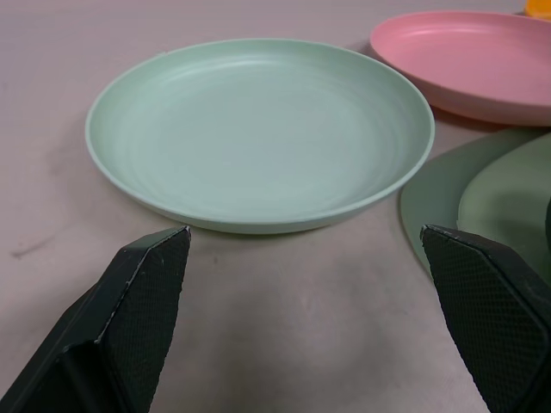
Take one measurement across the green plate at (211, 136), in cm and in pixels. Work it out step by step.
Physical size ≈ 17.4 cm
Edges: (86, 136), (432, 136)
Apparent size = 432 - 86 = 346 px
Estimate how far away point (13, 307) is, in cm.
13.3
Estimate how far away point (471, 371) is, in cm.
7.8
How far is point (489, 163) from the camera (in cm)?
19.6
